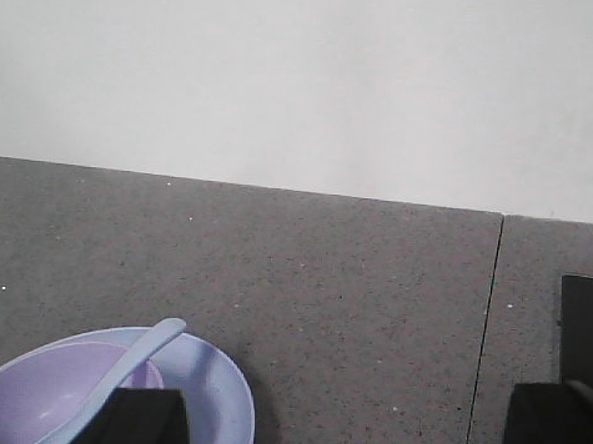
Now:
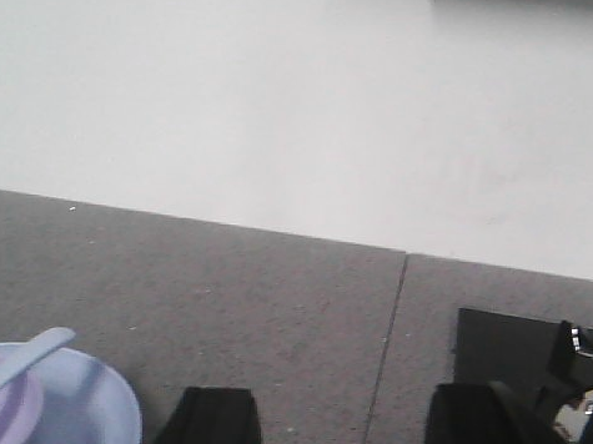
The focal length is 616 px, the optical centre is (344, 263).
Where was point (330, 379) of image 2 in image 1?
[431, 356]
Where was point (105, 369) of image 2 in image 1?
[215, 351]
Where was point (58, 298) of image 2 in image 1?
[164, 277]
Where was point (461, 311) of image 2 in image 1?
[565, 278]
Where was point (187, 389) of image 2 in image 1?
on the gripper
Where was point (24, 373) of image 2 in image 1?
[144, 364]
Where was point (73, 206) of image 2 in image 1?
[168, 181]
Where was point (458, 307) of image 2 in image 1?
[562, 274]
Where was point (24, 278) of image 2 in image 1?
[132, 258]
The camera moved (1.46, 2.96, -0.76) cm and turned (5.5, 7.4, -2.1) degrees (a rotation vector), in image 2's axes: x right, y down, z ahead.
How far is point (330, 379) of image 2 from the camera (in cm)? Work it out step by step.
Same point in image 1: (431, 356)
Lens distortion: small
Corrected for the turn = (431, 356) rotated by (-5.5, -7.4, 2.1) degrees = (347, 418)
Parallax in y = 418 - 379 = 39 px
Pixels from centre = 418 - 263 = 155 px
Depth = (focal length × move down - pixels from centre × move ahead) / parallax = (616 × 2.96 - 155 × (-0.76)) / 39 = (1823.36 - (-117.8)) / 39 = 1941.16 / 39 = 49.8 cm
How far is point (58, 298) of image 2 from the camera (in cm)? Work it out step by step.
Same point in image 1: (164, 277)
Lens distortion: small
Corrected for the turn = (164, 277) rotated by (-5.5, -7.4, 2.1) degrees = (71, 330)
Parallax in y = 330 - 298 = 32 px
Pixels from centre = 330 - 263 = 67 px
Depth = (focal length × move down - pixels from centre × move ahead) / parallax = (616 × 2.96 - 67 × (-0.76)) / 32 = (1823.36 - (-50.92)) / 32 = 1874.28 / 32 = 58.6 cm
